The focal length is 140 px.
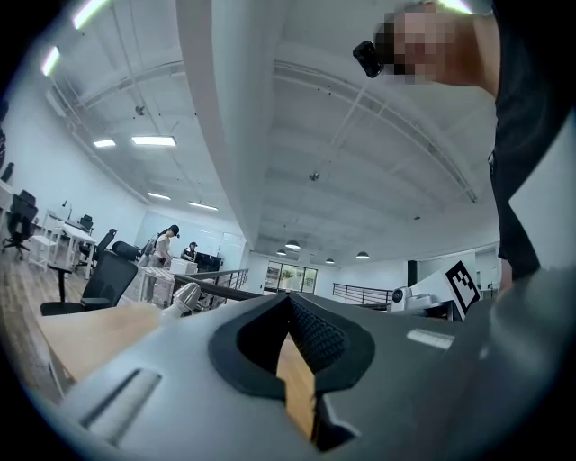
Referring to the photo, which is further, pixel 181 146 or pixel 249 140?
pixel 181 146

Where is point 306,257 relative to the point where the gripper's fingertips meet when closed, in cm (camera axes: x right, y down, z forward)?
(91.6, 147.7, 671.3)

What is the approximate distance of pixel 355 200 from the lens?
12.509ft

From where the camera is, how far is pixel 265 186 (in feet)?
13.191

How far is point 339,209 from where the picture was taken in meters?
4.461

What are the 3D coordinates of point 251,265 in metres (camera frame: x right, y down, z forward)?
(-1.874, 1.889, 6.659)

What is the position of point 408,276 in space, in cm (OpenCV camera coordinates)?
(489.9, 200.0, 432.9)

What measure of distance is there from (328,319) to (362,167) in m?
3.315

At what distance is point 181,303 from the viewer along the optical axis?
23.5cm

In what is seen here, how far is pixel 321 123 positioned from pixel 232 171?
173.5cm

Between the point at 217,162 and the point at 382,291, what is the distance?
6.973 metres

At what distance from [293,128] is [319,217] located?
3.563 m

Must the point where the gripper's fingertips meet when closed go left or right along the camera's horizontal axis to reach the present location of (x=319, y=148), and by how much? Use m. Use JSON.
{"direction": "right", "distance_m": 0.615}

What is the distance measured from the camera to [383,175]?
104.42 inches

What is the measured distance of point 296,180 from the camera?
3.510 meters

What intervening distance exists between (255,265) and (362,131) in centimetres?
666.7

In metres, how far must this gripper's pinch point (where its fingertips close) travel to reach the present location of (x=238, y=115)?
1.441

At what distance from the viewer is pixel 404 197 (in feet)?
10.201

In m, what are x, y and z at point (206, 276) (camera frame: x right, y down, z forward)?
(-1.037, 0.619, 1.520)

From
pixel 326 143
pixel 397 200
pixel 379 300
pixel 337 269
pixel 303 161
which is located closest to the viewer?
pixel 326 143

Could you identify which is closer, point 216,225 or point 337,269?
point 216,225

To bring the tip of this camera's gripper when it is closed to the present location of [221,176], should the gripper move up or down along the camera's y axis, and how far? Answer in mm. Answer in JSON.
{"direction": "up", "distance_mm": 659}

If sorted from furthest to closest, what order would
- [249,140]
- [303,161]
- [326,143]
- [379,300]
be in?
[379,300] > [303,161] > [326,143] > [249,140]

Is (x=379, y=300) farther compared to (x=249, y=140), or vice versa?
(x=379, y=300)

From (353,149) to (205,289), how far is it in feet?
10.140

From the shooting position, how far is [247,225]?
3.230 metres

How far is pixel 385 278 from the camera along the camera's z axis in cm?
504.4
